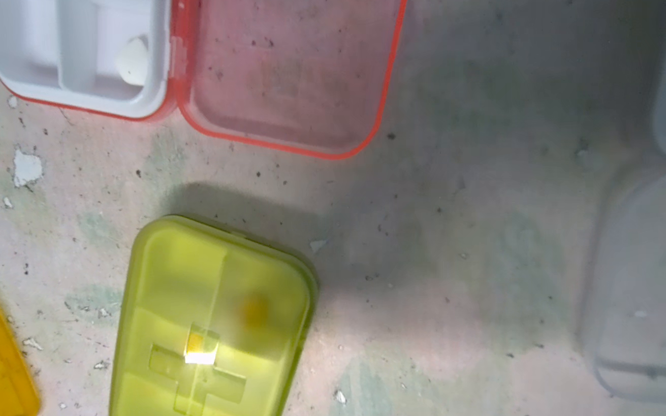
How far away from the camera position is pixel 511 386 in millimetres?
136

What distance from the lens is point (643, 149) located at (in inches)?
4.92

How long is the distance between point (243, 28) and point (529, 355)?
15.2 cm

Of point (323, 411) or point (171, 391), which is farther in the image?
point (323, 411)

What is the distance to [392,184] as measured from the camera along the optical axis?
129 mm

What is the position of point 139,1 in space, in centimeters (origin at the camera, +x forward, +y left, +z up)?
(10.9, 6.2, 6.1)

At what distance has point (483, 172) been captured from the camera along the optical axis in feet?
0.418

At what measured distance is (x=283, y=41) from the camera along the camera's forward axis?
124 millimetres

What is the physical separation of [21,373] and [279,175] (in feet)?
0.515

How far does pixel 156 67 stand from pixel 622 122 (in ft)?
0.493

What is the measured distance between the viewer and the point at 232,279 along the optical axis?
0.115 m

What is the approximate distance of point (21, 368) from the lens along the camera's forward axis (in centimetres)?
14.2

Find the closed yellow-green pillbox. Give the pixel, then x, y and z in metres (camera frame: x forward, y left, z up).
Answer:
(214, 353), at (0.117, 0.044, -0.050)

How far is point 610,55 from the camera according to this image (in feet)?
0.401

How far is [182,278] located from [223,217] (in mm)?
29

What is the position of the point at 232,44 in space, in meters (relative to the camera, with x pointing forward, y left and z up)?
(0.125, 0.036, 0.053)

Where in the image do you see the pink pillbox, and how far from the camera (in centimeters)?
(198, 37), 12.4 centimeters

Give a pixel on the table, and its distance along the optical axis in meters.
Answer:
[456,306], 0.133 meters
